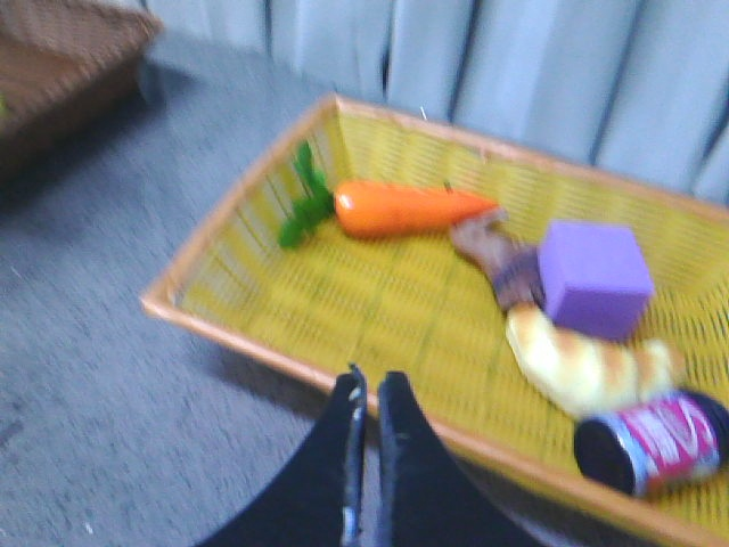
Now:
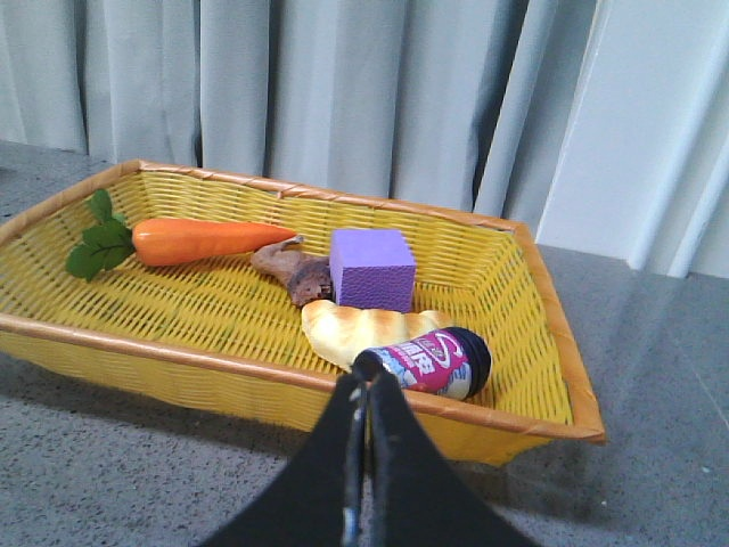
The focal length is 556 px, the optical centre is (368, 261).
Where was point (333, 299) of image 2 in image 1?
[543, 307]
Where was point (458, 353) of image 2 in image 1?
[707, 437]
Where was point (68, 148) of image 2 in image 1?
[252, 50]
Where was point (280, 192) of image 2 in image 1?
[484, 149]
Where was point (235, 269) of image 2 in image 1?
[432, 241]
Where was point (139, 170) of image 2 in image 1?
[336, 112]
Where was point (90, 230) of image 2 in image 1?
[298, 199]
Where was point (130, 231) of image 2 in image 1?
[332, 196]
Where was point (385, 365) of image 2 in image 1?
[625, 446]
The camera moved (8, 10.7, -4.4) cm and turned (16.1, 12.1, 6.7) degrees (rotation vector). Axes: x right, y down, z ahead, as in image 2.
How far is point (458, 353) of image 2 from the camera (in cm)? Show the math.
In image 1: (707, 437)
Lens distortion: small
Corrected for the turn = (707, 437) rotated by (-16.1, -12.1, -6.7) degrees = (619, 562)
Parallax in y = 562 − 353 = 209 px
Pixels from centre = 562 − 261 = 301 px
Depth = (focal length × move down − pixels from centre × move ahead) / parallax = (556 × 10.7 − 301 × (-4.4)) / 209 = (5949.2 − (-1324.4)) / 209 = 7273.6 / 209 = 34.8 cm
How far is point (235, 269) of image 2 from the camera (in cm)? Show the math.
In image 1: (432, 241)
Lens distortion: small
Corrected for the turn = (432, 241) rotated by (-16.1, -12.1, -6.7) degrees = (320, 400)
Parallax in y = 400 − 269 = 131 px
Pixels from centre = 400 − 261 = 139 px
Depth = (focal length × move down − pixels from centre × move ahead) / parallax = (556 × 10.7 − 139 × (-4.4)) / 131 = (5949.2 − (-611.6)) / 131 = 6560.8 / 131 = 50.1 cm
